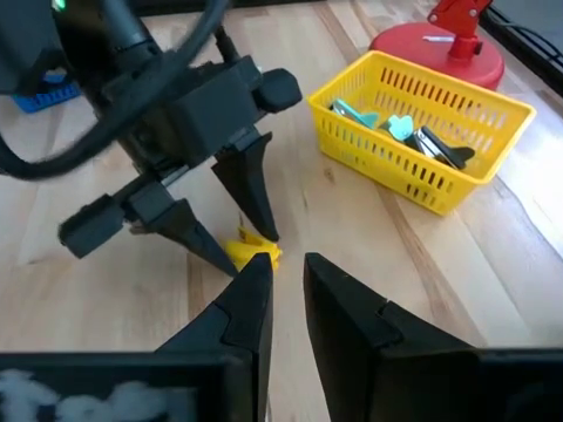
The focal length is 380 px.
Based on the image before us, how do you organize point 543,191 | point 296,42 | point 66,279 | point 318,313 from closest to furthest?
point 318,313 < point 66,279 < point 543,191 < point 296,42

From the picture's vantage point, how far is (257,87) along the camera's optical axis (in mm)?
237

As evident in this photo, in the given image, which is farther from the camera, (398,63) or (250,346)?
(398,63)

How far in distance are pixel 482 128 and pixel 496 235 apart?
10.0 centimetres

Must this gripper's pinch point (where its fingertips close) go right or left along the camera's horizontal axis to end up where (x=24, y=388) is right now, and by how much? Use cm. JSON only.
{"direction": "left", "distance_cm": 2.9}

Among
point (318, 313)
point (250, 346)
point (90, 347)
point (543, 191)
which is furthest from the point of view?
point (543, 191)

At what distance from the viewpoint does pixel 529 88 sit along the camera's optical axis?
43.7 centimetres

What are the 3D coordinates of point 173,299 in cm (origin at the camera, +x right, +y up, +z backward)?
(-7.6, -6.2, -26.3)

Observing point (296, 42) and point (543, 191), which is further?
point (296, 42)

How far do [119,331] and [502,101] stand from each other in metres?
0.34

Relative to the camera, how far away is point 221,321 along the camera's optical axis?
0.218 feet

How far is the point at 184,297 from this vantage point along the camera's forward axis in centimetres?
26.4

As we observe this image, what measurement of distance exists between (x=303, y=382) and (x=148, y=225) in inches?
5.13

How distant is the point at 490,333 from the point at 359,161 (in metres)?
0.16

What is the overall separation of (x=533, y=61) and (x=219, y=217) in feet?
1.37

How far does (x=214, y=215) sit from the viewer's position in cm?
31.2

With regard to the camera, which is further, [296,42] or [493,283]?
[296,42]

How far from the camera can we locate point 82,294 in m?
0.26

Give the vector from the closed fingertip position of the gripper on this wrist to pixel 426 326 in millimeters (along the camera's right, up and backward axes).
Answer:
(21, -2, 43)

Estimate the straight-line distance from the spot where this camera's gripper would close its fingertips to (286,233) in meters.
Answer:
0.19

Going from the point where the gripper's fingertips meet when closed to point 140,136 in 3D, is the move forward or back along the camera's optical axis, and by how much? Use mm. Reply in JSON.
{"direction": "forward", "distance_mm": 89}

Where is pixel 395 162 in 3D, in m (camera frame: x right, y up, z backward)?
(0.088, 0.038, -0.303)

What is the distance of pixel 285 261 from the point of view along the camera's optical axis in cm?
28.4

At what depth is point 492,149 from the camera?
1.098 feet

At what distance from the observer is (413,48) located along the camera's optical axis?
439 millimetres

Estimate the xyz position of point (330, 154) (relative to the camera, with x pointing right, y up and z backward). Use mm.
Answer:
(44, 52, -353)

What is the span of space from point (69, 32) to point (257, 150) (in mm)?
121
